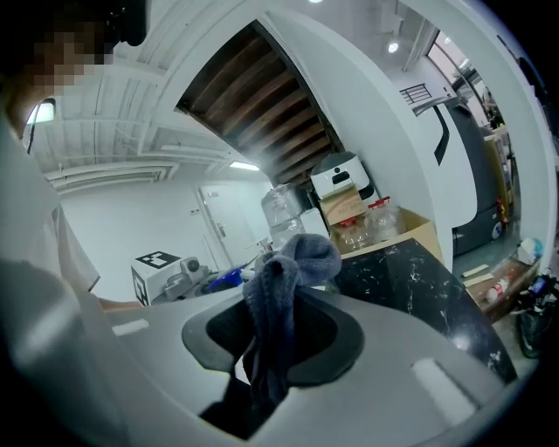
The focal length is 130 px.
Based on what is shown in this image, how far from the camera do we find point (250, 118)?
1469mm

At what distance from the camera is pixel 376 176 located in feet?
3.416

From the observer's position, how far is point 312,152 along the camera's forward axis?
197.0 cm

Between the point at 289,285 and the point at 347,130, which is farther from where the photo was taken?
the point at 347,130

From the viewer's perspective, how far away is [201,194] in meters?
2.506

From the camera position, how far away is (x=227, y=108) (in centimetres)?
129.0

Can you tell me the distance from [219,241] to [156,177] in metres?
1.675

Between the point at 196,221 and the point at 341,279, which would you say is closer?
the point at 341,279

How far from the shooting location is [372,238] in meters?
0.786

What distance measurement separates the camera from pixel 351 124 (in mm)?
974

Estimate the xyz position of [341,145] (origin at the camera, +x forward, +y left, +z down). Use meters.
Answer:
(1.920, -1.087, -1.252)

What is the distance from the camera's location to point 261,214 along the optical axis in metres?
3.913

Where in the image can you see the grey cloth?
[284,271]

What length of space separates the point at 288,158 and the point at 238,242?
2028 mm

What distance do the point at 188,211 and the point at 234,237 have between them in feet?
3.625

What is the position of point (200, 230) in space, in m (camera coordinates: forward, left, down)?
(2.275, 1.442, 0.195)

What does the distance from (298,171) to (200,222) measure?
6.835 ft

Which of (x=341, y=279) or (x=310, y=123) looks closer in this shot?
(x=341, y=279)
